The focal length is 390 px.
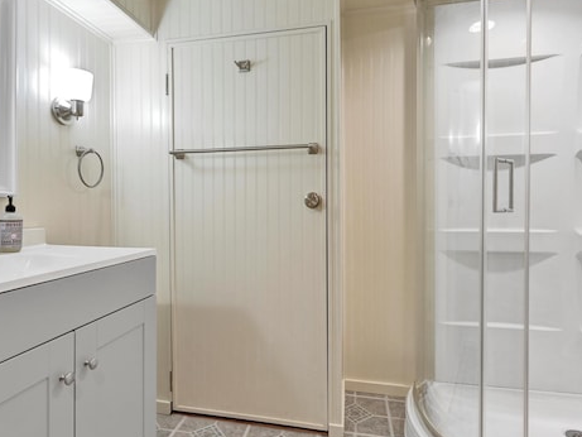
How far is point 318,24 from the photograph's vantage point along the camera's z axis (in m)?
1.78

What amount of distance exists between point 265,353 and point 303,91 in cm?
127

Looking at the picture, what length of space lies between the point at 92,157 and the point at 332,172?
3.87ft

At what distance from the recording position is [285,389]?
1885 millimetres

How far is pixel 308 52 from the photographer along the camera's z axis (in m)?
1.79

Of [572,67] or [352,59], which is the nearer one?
[572,67]

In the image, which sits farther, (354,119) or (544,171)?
(354,119)

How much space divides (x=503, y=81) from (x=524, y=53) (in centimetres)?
13

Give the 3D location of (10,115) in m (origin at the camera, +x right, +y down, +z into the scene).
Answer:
(-1.05, -0.39, 1.37)

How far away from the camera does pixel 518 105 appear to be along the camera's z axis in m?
1.55

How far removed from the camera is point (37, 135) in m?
1.51

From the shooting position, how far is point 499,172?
59.2 inches

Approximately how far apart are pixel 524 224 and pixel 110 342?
1.45 meters

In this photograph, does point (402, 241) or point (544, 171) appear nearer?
point (544, 171)

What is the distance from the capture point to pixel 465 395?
1575mm

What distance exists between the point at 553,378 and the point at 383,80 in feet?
5.56

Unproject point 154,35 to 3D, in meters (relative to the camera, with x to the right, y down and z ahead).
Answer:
(-0.71, -0.95, 1.94)

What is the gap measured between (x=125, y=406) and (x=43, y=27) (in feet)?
5.00

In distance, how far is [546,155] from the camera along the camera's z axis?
1801 mm

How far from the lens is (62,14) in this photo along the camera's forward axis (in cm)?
163

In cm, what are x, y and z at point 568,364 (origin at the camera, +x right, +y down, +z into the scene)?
(126, 67, 187)
